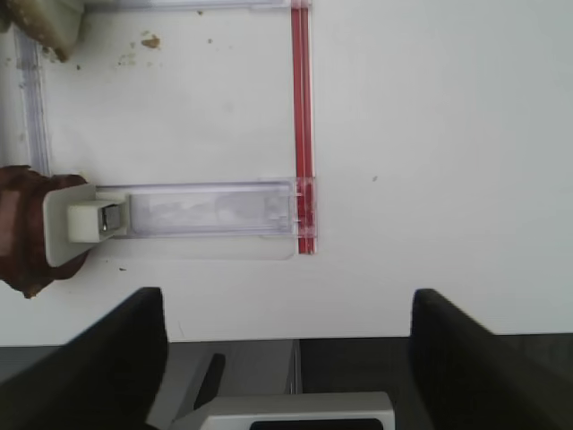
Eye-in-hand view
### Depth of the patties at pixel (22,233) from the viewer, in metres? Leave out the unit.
0.218

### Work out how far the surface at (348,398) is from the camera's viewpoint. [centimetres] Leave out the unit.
28.1

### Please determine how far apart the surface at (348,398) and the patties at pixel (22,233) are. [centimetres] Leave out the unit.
21.1

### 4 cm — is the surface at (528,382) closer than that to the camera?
No.

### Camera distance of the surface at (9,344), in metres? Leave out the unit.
0.290

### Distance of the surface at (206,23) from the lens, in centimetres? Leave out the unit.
26.3

